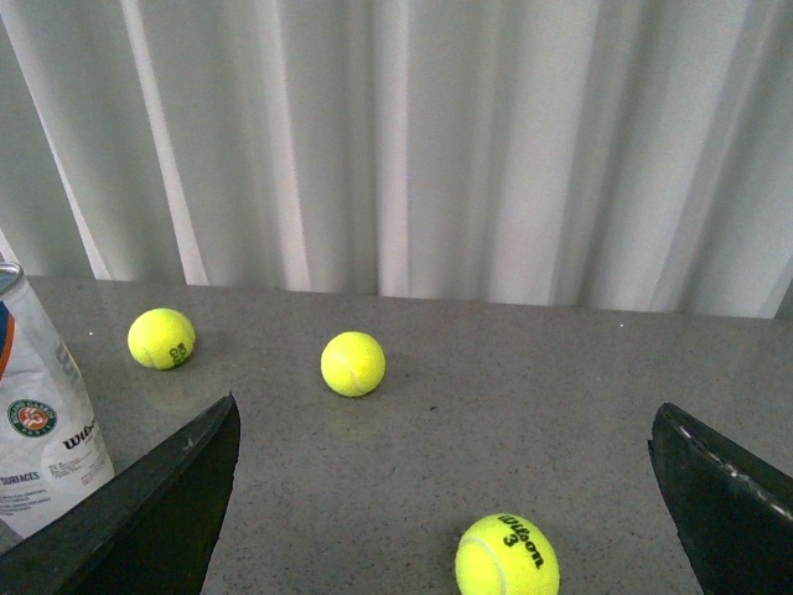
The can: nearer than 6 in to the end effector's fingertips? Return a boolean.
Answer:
false
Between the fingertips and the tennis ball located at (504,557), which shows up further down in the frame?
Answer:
In the frame, the tennis ball located at (504,557) appears further down.
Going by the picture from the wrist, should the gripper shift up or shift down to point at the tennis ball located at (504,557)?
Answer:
The answer is down.
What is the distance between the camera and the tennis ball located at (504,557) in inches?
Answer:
The depth is 12.1 in.
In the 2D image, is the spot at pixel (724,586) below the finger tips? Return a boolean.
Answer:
True.
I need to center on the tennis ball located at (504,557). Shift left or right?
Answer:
Going by the photo, right.
